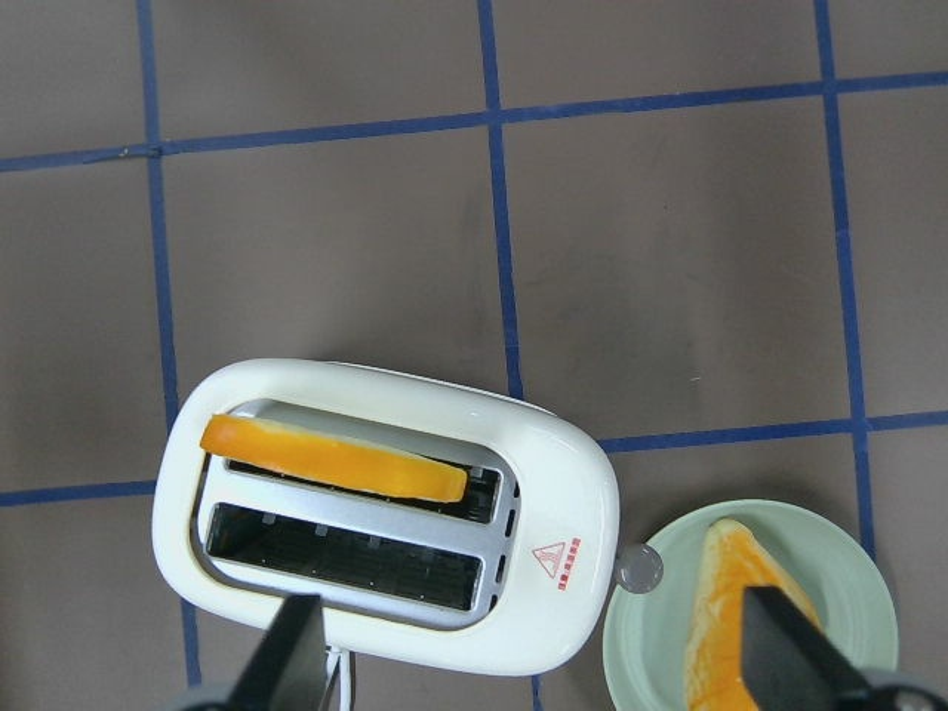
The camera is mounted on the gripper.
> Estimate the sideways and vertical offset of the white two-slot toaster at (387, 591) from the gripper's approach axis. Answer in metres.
It's 0.055 metres to the left and 0.074 metres down in the gripper's frame.
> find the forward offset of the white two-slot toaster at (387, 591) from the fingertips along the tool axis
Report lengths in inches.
That'd be 6.4 inches.
